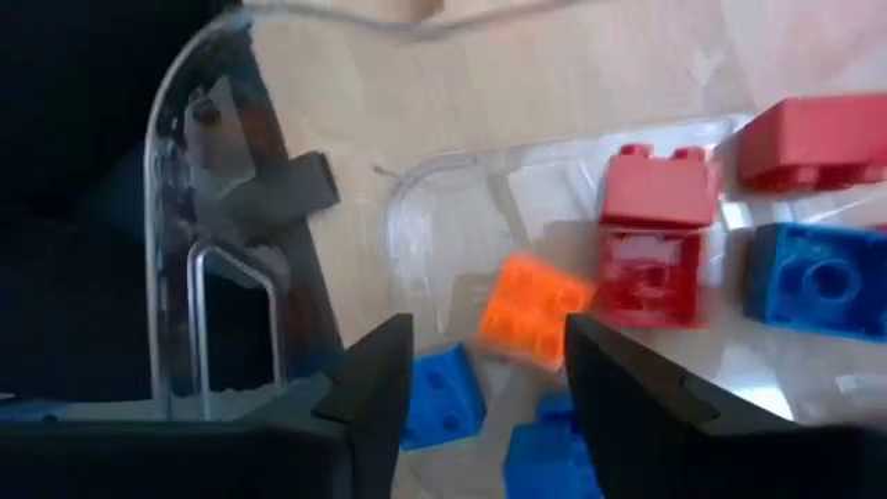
Suppose the robot spins its wrist half a turn around the camera's viewing axis. Would the blue block at pixel (818, 272) then appear left or right of the red block at pixel (663, 189)?
=> Left.
A speaker who always confuses left and right asks for 'the left one' of the small orange block at pixel (541, 295) and the blue block at pixel (818, 272) in this picture. Which do they actually want, the small orange block at pixel (541, 295) or the blue block at pixel (818, 272)?
=> The blue block.
Should someone behind the camera, looking the same way, grab the red block at pixel (663, 189) with their left or right hand to avoid reaching across their body?
=> Right.
In a coordinate system for this image where y increases upward, would the small orange block at pixel (541, 295) get a lower y value than the red block at pixel (663, 189)?
=> Yes.
